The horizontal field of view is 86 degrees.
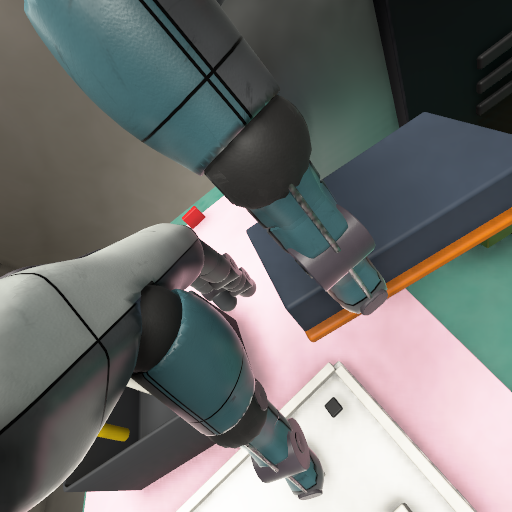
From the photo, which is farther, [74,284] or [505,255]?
[505,255]

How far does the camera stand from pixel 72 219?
2076mm

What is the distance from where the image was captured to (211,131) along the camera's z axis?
61 mm

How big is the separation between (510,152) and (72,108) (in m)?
2.17

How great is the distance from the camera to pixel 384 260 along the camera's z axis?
12.3 cm

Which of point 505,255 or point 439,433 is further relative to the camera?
point 505,255

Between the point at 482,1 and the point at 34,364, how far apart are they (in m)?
0.30

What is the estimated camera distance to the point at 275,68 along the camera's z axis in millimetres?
181

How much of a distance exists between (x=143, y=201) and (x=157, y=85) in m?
2.31

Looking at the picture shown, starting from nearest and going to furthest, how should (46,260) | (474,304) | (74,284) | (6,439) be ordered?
(6,439), (74,284), (474,304), (46,260)

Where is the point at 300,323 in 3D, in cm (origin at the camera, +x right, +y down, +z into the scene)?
(2.2, 3.3, 13.4)

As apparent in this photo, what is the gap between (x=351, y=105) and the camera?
0.21 meters

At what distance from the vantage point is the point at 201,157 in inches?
2.59

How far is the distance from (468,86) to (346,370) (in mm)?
303

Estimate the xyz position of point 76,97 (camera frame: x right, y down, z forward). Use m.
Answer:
(-1.090, -0.962, 1.647)

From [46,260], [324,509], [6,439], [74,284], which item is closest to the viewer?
[6,439]

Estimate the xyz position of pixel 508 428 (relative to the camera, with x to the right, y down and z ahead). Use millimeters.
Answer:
(229, 156, 246)

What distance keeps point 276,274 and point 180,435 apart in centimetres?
30.2

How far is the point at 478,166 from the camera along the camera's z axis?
121 millimetres

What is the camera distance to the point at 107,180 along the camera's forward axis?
1.98 metres

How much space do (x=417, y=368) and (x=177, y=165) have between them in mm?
2093

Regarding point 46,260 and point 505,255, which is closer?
point 505,255

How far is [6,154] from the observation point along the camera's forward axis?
5.617 ft
